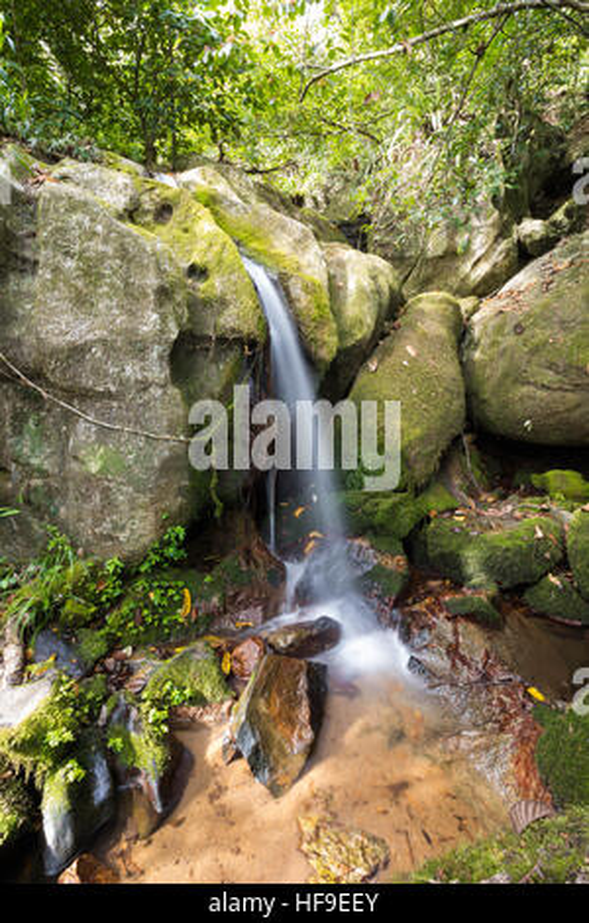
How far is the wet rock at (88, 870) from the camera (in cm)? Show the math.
Endpoints: (58, 877), (120, 877)
Real size ≈ 34.0 cm
Apparent size = 120 − 58 = 62 px
Focal length ≈ 380 px
Depth = focal length × real size / apparent size = 380 × 34.0 / 62 = 208.4 cm
